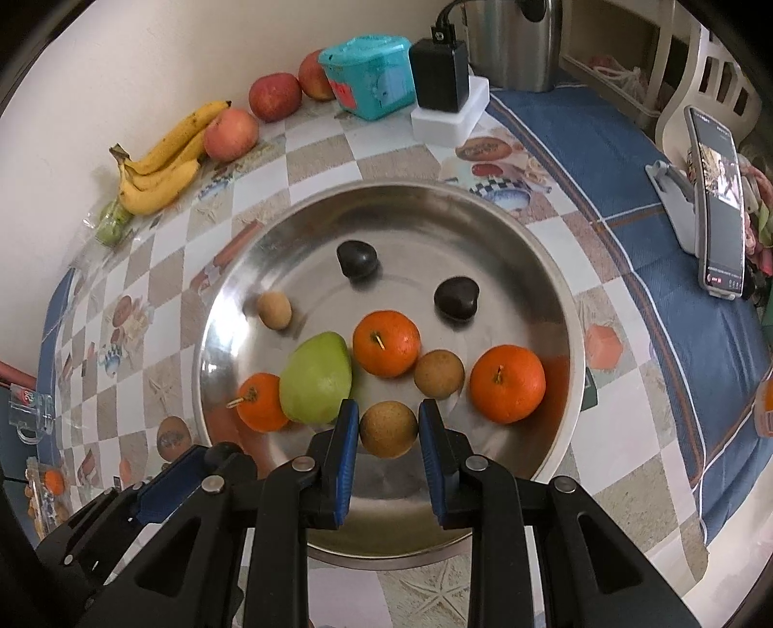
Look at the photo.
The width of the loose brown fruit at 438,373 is 2.7 cm.
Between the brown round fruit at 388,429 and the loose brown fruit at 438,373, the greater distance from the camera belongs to the loose brown fruit.
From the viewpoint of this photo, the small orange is 15.6 cm away.
